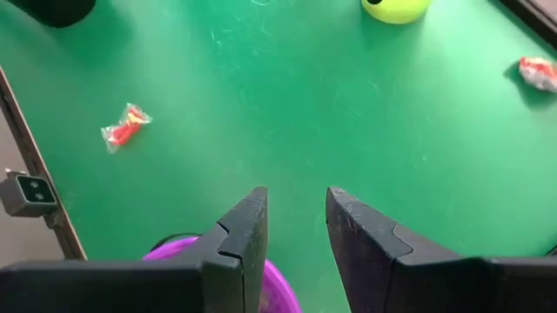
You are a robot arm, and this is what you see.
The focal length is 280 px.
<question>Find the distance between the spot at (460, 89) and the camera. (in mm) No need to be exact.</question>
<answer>about 406 mm</answer>
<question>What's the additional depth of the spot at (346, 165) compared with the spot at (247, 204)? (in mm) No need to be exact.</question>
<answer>about 292 mm</answer>
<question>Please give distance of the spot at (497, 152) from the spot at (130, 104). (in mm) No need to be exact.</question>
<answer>about 522 mm</answer>
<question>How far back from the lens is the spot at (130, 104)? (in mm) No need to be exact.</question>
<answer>about 416 mm</answer>
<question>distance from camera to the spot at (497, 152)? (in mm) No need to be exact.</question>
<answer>about 378 mm</answer>
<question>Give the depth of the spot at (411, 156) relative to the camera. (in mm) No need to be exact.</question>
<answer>about 381 mm</answer>
